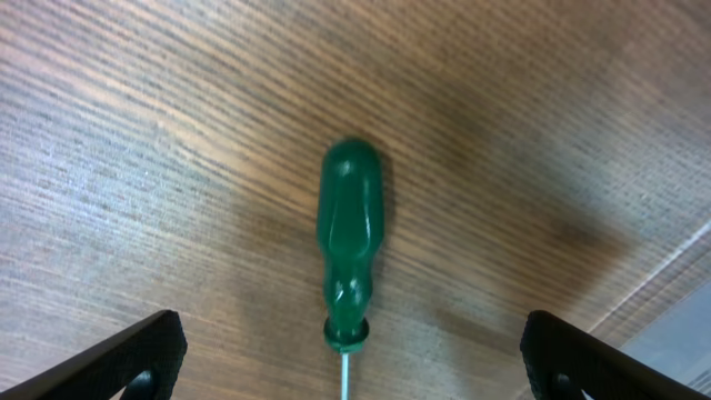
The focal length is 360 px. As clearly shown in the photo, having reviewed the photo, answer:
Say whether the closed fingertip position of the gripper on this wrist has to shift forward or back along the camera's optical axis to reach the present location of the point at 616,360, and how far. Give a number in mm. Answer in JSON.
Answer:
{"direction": "back", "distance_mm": 30}

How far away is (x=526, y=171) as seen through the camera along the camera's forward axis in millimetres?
111

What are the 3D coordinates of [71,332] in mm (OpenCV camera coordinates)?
(-106, 49, 133)

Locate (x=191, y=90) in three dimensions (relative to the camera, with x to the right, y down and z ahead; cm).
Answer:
(-4.5, -3.0, 9.7)

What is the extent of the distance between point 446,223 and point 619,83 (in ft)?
0.206

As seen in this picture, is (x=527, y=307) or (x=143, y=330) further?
(x=527, y=307)

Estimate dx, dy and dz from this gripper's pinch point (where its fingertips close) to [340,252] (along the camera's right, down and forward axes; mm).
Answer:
(-4, -19, 6)

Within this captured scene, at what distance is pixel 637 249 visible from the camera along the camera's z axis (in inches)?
4.93

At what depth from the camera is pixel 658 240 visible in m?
0.124

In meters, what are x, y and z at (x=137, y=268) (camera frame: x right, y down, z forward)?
(-0.075, 0.023, 0.121)

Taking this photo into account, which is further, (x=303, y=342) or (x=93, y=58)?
(x=303, y=342)

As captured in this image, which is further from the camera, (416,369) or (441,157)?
(416,369)

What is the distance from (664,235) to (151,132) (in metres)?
0.169

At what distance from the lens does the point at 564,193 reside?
0.115 metres

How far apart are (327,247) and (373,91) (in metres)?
0.045

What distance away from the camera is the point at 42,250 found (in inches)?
4.61

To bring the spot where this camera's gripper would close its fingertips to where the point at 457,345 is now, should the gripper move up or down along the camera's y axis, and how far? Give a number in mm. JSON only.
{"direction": "down", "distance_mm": 23}

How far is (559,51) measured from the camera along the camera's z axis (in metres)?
0.096

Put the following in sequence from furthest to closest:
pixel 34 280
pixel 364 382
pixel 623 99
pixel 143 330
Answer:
pixel 364 382 > pixel 34 280 > pixel 623 99 > pixel 143 330

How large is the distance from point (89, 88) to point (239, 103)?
0.040 meters

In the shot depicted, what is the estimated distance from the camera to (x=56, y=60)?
93mm

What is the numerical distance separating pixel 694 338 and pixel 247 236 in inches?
7.05

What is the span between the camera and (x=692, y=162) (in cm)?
11.2

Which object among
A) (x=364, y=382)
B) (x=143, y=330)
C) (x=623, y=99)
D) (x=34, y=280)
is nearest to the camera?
(x=143, y=330)

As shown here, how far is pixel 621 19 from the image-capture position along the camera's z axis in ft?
0.306

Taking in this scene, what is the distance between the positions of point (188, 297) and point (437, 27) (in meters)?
0.118

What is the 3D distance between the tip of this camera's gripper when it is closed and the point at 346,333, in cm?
2.7
